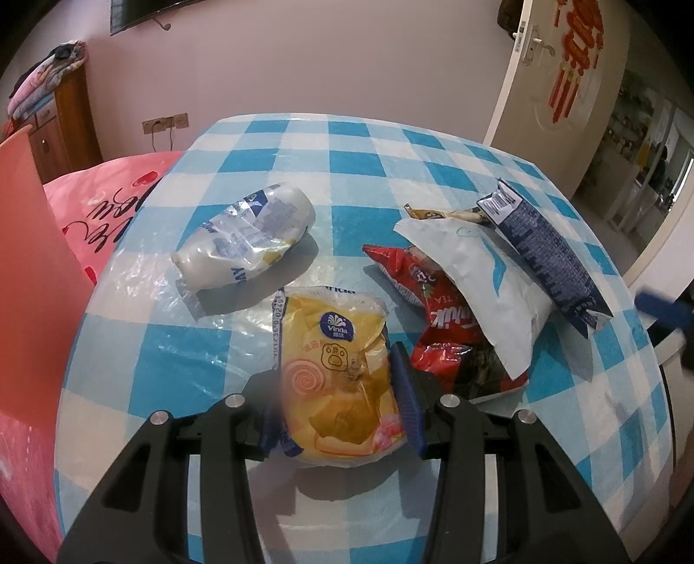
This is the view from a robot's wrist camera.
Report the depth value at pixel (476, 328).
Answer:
approx. 0.118 meters
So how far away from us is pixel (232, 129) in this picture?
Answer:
approx. 0.301 meters
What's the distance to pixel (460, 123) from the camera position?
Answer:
approx. 1.158 meters
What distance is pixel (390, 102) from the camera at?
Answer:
approx. 1.102 meters
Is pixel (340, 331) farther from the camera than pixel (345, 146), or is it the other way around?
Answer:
pixel (345, 146)
